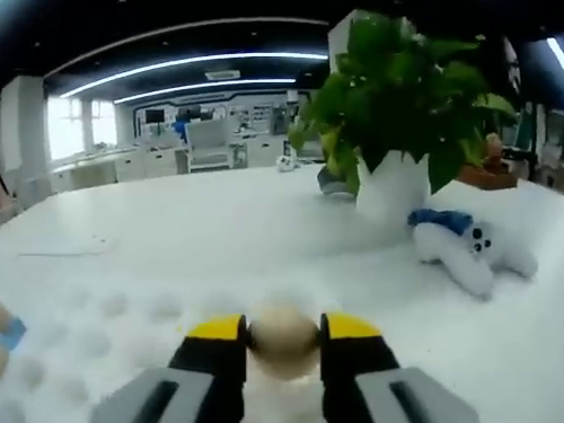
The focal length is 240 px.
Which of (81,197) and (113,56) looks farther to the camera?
(113,56)

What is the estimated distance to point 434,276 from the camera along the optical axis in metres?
0.222

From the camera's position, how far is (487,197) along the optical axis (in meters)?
0.471

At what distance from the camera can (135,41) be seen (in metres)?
2.474

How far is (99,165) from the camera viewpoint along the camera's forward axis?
2.447 meters

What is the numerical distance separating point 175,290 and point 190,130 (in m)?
2.217

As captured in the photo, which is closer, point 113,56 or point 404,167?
point 404,167

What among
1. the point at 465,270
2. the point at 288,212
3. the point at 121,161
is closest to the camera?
the point at 465,270

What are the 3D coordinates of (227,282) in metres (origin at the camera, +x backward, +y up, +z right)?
(-0.245, -0.078, -0.059)

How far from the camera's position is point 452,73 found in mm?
203

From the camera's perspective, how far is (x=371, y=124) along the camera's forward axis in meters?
0.257

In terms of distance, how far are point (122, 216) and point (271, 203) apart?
0.340m

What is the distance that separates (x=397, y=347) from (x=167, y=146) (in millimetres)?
2614

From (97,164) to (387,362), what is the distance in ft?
11.460

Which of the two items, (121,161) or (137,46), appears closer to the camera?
(121,161)

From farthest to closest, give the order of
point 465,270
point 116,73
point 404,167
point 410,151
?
point 116,73, point 404,167, point 410,151, point 465,270

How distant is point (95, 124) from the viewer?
423.8cm

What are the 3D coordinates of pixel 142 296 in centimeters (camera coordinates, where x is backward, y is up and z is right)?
(-21.4, -9.3, -15.1)

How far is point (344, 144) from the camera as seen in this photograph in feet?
0.959

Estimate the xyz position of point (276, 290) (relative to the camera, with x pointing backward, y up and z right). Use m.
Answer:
(-0.231, -0.080, -0.005)

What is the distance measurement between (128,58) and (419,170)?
4.889 m

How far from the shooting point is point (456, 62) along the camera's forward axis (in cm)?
19.8

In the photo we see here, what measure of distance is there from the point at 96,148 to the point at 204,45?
11.851 ft
